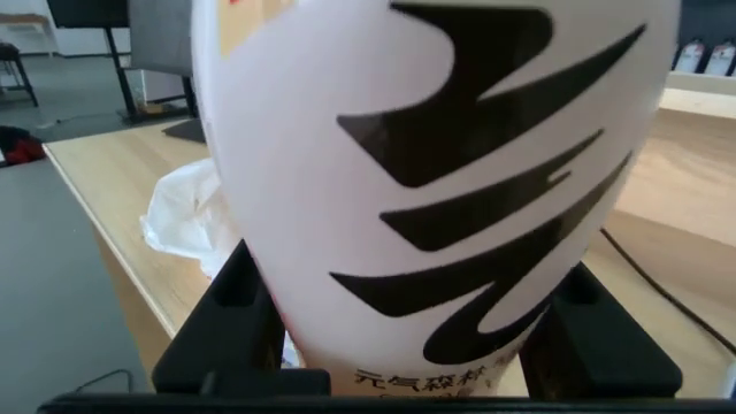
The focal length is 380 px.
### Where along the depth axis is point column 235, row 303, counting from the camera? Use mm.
The depth is 84 mm.

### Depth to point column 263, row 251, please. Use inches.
3 in from the camera.

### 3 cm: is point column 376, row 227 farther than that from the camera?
yep

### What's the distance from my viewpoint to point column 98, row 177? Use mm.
Maybe 565 mm.

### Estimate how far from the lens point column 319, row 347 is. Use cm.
Close to 8 cm.

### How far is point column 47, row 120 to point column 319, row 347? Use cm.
Roughly 432 cm in a straight line.

